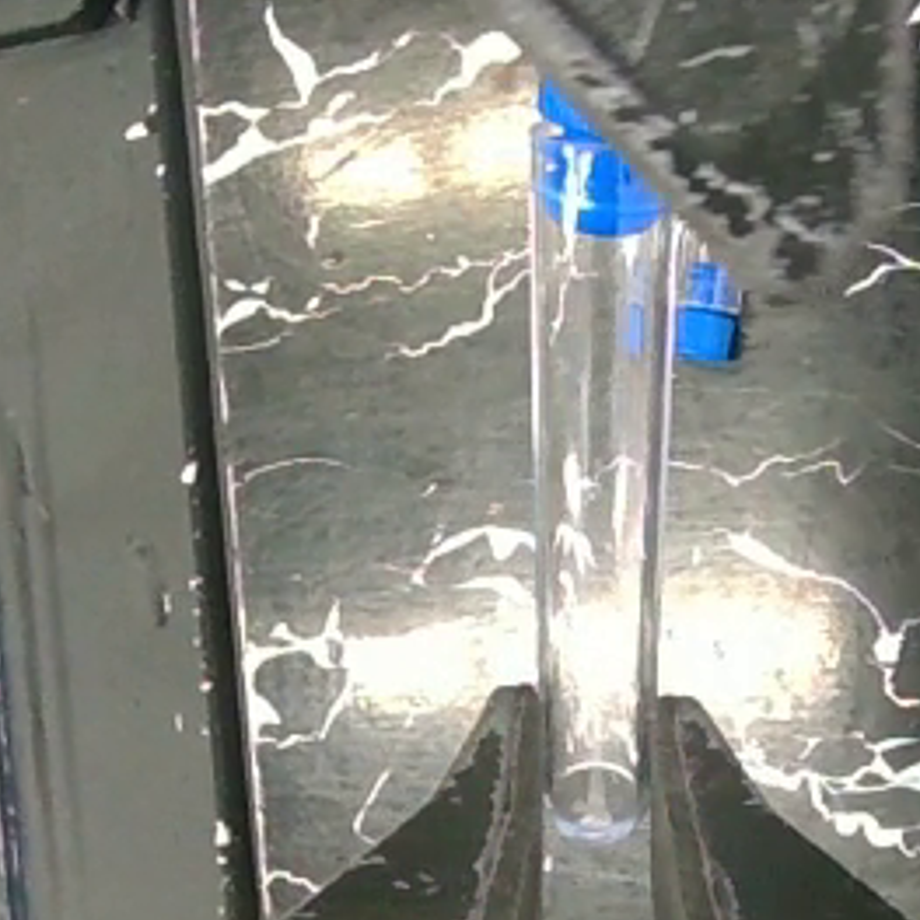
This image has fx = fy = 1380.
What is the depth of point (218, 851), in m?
0.32
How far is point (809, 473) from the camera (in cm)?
28.1
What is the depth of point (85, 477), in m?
0.33
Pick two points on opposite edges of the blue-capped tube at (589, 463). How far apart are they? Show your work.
Physical size ≈ 1.2 cm
Opposite edges: (536, 463), (666, 463)
Size in pixels = 666 − 536 = 130 px
